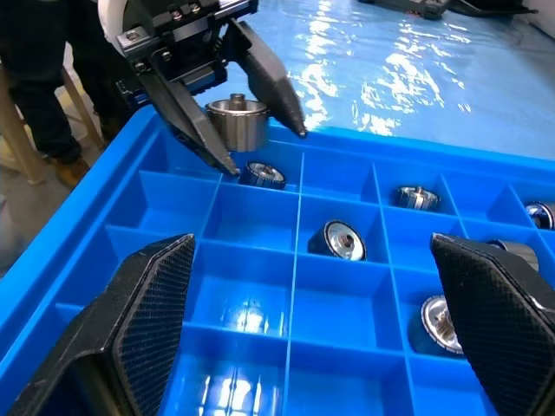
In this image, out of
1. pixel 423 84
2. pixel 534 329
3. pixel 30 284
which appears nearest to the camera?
pixel 534 329

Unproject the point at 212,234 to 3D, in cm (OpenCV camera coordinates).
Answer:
(-3.8, 1.6, 21.4)

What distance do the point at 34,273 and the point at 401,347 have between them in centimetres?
16.7

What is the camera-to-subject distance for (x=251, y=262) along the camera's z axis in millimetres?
195

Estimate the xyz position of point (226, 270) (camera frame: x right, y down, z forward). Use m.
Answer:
(-0.027, 0.037, 0.199)

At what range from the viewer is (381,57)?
0.529m

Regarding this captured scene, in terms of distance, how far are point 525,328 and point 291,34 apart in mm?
589

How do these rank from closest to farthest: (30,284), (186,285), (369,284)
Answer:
(186,285) < (30,284) < (369,284)

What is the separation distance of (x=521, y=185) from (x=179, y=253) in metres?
0.263

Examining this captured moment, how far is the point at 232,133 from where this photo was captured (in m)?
0.170

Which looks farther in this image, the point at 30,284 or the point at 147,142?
the point at 147,142

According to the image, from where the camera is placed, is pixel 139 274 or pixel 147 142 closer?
pixel 139 274

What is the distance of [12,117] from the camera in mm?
945

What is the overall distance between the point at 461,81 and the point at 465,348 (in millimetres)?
524

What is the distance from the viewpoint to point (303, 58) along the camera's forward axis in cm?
49.0

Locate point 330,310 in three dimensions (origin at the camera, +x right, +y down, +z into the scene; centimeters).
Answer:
(3.4, 6.0, 19.8)

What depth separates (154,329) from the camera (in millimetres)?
72

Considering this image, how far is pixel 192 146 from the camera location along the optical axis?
167mm

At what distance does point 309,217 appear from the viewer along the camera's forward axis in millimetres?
228

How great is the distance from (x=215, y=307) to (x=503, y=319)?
5.93 inches

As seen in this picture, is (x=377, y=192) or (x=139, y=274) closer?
(x=139, y=274)

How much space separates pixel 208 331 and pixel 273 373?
0.136 ft

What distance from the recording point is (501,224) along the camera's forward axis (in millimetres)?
217
